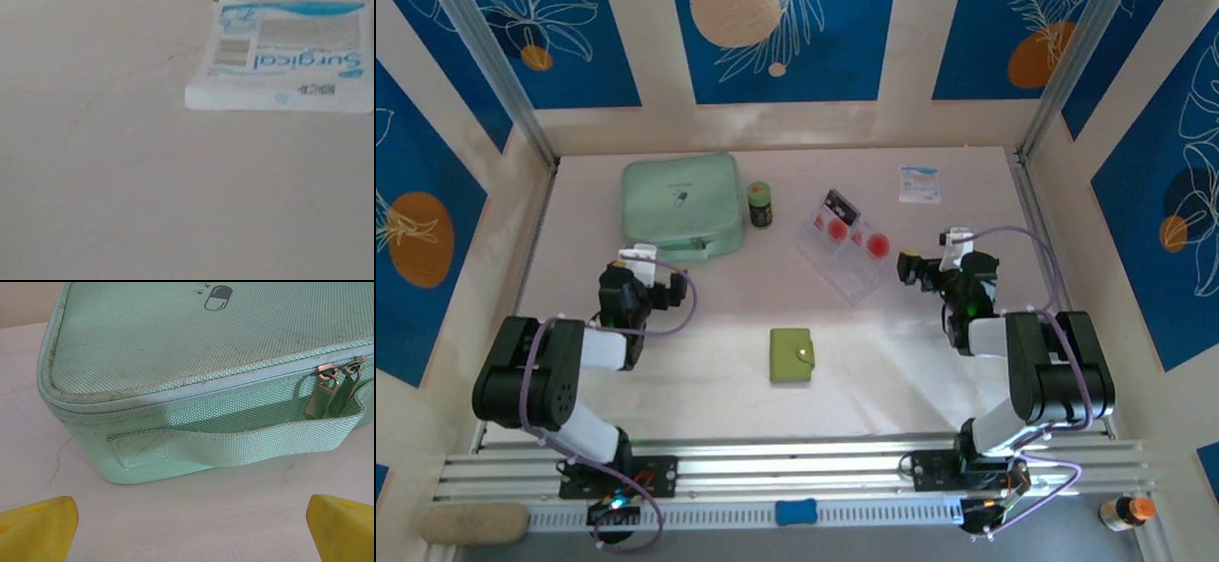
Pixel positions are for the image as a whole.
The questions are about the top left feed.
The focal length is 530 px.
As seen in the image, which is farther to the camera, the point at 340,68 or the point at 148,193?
the point at 340,68

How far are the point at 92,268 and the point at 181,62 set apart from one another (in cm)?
15.2

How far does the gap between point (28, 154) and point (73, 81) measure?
0.066 m

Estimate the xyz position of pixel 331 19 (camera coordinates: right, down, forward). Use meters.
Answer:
(0.086, -0.071, 0.336)

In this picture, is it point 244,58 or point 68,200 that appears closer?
point 68,200

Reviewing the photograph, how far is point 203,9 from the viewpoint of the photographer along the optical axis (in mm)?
368

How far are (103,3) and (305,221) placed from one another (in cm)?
24.0

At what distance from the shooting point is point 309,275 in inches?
7.98

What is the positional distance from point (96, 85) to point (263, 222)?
142 millimetres

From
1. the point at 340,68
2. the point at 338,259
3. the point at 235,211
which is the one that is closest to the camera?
the point at 338,259

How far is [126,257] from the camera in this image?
0.216m

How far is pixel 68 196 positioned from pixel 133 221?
38mm

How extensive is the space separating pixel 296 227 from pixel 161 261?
0.191 ft

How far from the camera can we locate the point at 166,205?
0.777ft

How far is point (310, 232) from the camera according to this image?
21.8cm

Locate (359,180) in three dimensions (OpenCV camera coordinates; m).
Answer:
(0.076, 0.018, 0.238)

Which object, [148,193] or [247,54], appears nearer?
[148,193]

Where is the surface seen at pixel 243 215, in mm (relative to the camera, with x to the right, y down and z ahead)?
(24, 33, 229)

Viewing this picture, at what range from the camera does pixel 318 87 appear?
0.944ft

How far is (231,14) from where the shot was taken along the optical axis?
1.165ft

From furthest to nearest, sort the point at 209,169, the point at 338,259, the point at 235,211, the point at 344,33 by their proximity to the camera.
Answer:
the point at 344,33, the point at 209,169, the point at 235,211, the point at 338,259

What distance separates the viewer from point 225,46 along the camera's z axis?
1.068 ft

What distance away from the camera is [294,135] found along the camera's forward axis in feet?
0.864
